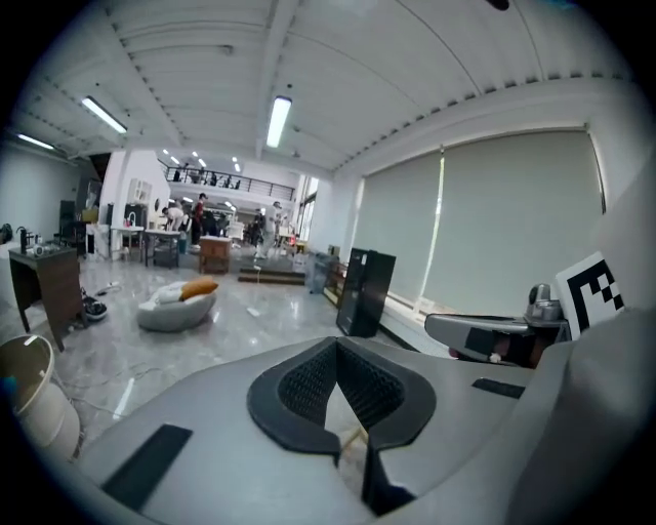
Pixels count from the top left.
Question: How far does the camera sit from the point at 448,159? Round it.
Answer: 1.4 metres.

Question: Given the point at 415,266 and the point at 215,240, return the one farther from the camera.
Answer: The point at 215,240.

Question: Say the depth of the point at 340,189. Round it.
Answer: 3.4 metres.

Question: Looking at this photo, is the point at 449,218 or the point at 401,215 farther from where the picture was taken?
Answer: The point at 401,215.

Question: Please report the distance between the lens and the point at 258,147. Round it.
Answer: 2.4 metres.

